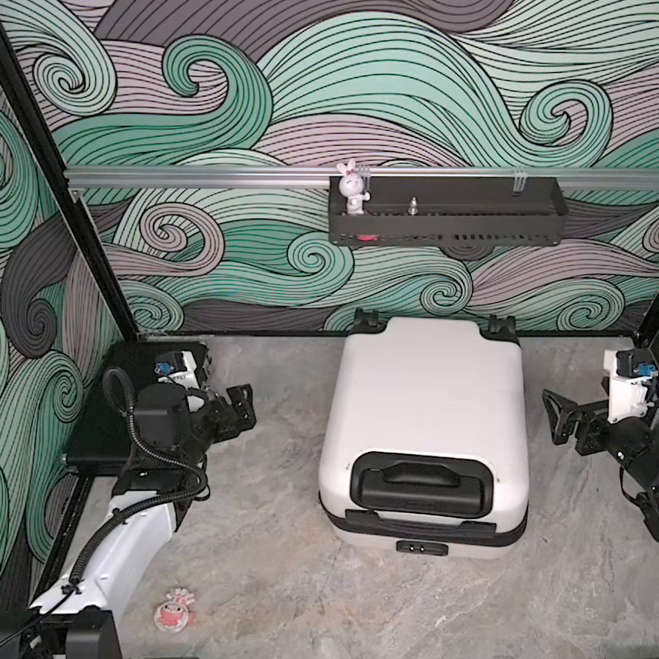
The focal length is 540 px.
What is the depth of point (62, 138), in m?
0.93
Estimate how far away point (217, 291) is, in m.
1.15
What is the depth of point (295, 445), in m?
1.05
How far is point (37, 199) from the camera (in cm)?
93.5
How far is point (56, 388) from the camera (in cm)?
98.6
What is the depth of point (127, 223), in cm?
106.1
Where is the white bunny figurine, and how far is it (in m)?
(351, 184), 0.894 m
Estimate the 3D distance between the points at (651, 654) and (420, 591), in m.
0.35
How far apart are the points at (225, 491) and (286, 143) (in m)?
0.63
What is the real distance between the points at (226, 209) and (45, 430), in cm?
52.0
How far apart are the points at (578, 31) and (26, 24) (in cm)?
82.2
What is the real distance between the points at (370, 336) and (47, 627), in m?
0.64
